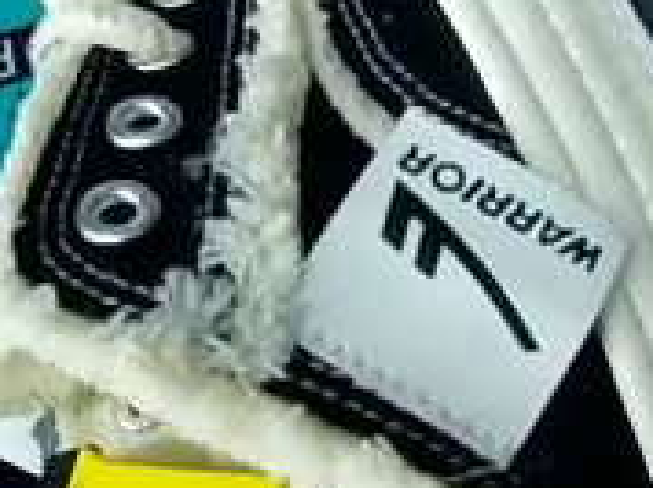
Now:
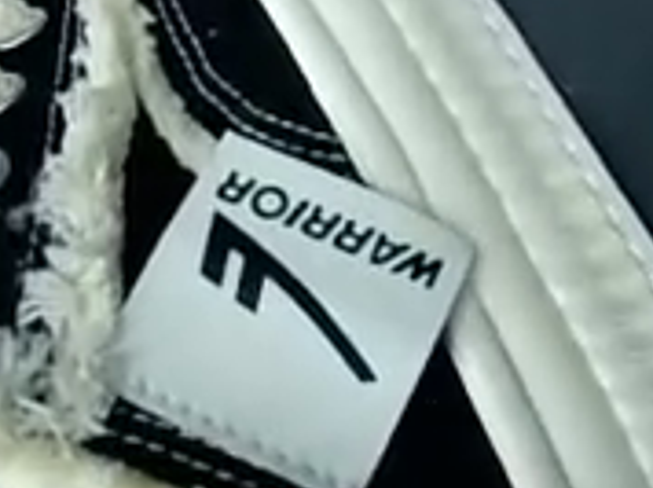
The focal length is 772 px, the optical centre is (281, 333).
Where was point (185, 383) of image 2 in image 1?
[360, 337]
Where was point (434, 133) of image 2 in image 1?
[590, 133]
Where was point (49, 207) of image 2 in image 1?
[228, 160]
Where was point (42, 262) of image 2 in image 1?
[222, 211]
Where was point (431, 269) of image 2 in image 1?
[591, 255]
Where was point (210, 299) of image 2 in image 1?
[390, 261]
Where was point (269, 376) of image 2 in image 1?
[441, 338]
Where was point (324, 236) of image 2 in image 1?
[498, 214]
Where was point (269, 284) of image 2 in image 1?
[446, 253]
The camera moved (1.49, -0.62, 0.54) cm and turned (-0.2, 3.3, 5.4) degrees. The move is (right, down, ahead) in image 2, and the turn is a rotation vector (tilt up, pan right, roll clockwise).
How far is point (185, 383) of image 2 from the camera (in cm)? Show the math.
Same point in image 1: (360, 337)
Lens distortion: small
Without the rotation = (360, 337) rotated by (0.2, -3.3, -5.4) degrees = (315, 329)
Disparity in x = 315 - 185 = 130 px
Pixels from centre = 315 - 281 = 34 px
Depth = (focal length · move right - pixels from centre · move ahead) / disparity = (772 · 1.49 - 34 · 0.54) / 130 = (1150.28 - 18.36) / 130 = 1131.92 / 130 = 8.7 cm
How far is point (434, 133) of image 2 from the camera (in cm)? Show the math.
Same point in image 1: (590, 133)
Lens distortion: too large to triangulate
Depth ≈ 9.6 cm
